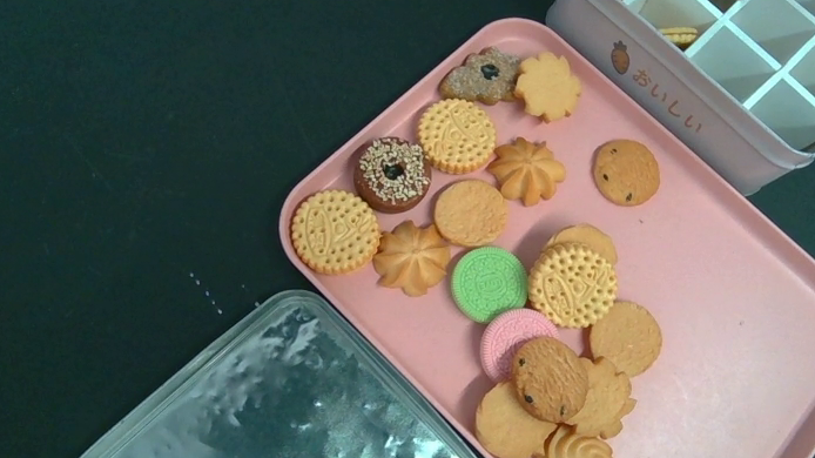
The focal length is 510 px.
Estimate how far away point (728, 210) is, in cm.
31.4
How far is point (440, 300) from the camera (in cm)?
28.8
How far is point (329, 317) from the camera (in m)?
0.280
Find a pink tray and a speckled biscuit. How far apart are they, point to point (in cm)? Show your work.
Pink tray: pixel (746, 390), depth ≈ 29.0 cm
Speckled biscuit: pixel (549, 372), depth ≈ 26.1 cm
Difference across the image ≈ 12.2 cm
Depth difference = 29.0 − 26.1 = 2.9 cm
Straight-line distance = √(difference across the image² + depth difference²) = √(12.2² + 2.9²) = 12.5 cm
